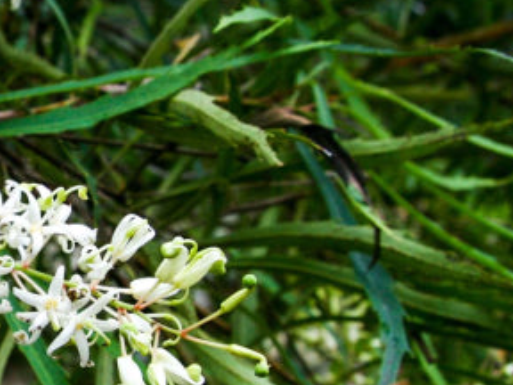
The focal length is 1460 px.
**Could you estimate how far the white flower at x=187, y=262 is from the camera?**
0.378 m

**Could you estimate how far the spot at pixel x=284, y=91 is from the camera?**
0.515 m

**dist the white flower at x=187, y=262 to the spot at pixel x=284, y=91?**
0.157 m

